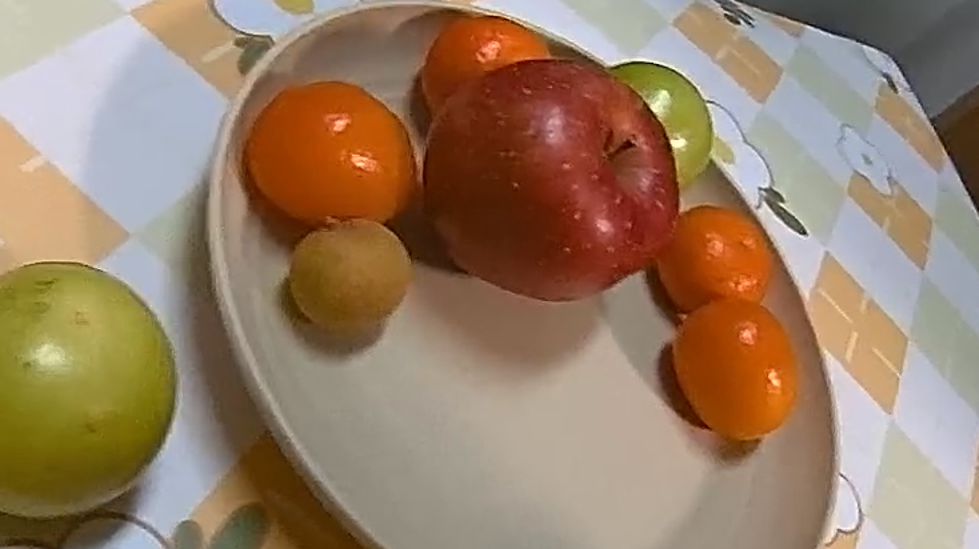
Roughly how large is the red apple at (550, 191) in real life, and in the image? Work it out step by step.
True span ≈ 5.8 cm
Edge pixels: (550, 60), (550, 300)
Span in the image = 300 - 60 = 240 px
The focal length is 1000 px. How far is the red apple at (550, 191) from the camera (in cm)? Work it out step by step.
Depth = focal length × true span / span in the image = 1000 × 5.8 / 240 = 24.2 cm
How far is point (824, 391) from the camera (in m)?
0.298
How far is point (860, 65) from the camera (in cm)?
53.2
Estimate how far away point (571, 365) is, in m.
0.277
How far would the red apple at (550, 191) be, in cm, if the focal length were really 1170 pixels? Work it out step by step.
Depth = focal length × true span / span in the image = 1170 × 5.8 / 240 = 28.3 cm
